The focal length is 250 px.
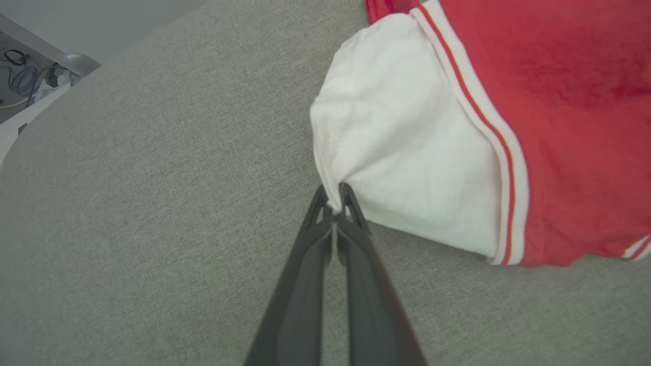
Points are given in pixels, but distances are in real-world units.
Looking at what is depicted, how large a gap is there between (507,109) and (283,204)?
15.2cm

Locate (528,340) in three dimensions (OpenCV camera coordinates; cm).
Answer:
(12.0, 9.7, 13.8)

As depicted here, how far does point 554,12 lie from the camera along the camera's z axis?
0.152m

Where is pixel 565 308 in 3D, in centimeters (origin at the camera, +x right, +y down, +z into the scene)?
(14.3, 7.8, 13.9)

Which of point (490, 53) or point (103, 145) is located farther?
point (103, 145)

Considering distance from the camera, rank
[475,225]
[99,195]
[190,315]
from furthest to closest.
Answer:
[99,195]
[190,315]
[475,225]

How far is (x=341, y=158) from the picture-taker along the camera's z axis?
0.369 feet

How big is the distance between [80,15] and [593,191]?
670 mm

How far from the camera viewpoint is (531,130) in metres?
0.142

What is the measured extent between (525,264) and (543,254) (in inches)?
0.43

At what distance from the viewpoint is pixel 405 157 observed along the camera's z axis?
0.416ft

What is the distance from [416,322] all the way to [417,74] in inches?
5.70

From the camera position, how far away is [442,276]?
0.485 ft

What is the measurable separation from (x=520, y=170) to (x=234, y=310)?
19.2 centimetres

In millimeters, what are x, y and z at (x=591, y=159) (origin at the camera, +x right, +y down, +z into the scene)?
(157, -10, 138)

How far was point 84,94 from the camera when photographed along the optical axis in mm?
243

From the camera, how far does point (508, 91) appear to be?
0.149 metres

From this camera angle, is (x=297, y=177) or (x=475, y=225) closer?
(x=475, y=225)

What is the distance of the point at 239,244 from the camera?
0.552ft

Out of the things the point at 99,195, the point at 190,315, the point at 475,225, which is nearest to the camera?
the point at 475,225

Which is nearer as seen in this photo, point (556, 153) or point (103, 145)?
point (556, 153)

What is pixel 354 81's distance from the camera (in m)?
0.130

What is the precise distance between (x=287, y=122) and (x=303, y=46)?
0.222 feet
